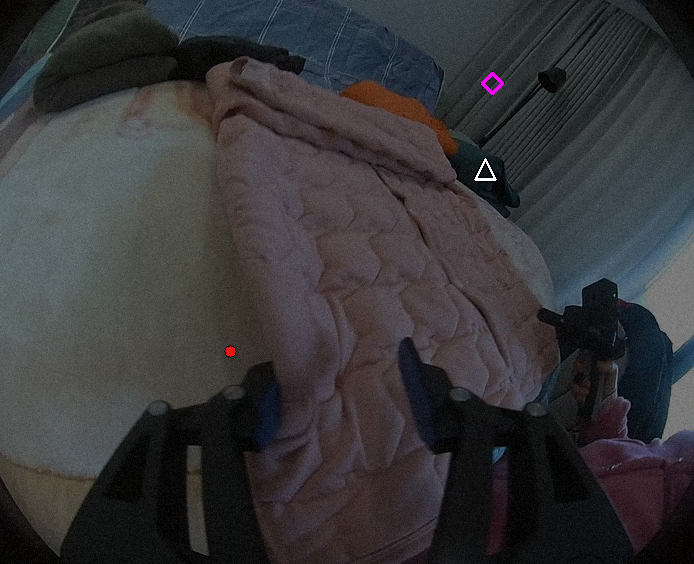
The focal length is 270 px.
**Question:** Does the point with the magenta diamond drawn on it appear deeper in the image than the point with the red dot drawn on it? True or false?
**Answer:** True.

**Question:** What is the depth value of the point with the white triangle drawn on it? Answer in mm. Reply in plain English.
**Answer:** The camera is 601 mm from the point with the white triangle drawn on it.

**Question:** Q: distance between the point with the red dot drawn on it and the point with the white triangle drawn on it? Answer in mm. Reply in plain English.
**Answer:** Estimated: 714 mm.

